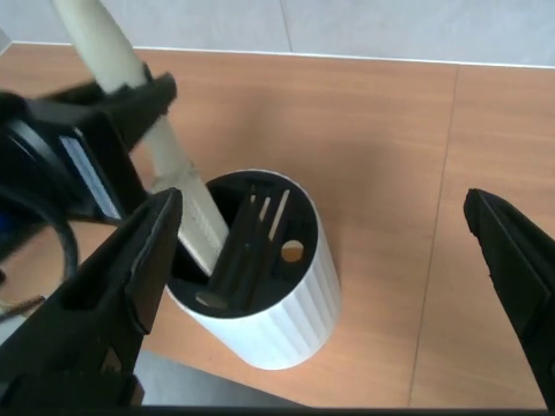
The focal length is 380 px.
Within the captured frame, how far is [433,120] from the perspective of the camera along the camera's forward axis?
24.69 inches

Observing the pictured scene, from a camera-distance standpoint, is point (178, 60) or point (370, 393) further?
point (178, 60)

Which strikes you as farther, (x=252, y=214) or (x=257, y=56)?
(x=257, y=56)

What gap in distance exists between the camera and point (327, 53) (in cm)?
72.9

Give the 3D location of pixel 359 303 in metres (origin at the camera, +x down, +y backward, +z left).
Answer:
(0.126, -0.495, -0.108)

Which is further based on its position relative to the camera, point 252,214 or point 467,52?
point 467,52

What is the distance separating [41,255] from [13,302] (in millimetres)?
83

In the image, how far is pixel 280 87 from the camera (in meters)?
0.745

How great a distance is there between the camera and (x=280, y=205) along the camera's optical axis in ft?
1.154

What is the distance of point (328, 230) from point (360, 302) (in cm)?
11.6

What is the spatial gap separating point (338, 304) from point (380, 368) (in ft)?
0.294

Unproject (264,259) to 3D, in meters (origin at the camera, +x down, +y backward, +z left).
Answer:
(0.045, -0.333, 0.011)

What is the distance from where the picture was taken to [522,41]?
58.4 cm

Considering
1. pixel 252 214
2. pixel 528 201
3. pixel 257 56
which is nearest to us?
pixel 252 214

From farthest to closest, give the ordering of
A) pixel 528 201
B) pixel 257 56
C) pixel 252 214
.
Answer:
pixel 257 56, pixel 528 201, pixel 252 214

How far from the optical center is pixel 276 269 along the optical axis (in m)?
0.327

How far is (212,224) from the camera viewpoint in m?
0.327

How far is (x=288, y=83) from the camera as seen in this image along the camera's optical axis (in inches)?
29.18

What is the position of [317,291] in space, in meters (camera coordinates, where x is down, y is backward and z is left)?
(0.081, -0.363, -0.039)

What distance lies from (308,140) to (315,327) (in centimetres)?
36.8

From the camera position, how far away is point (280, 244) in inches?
13.25

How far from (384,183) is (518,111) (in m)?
0.258

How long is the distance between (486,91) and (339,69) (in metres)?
0.266
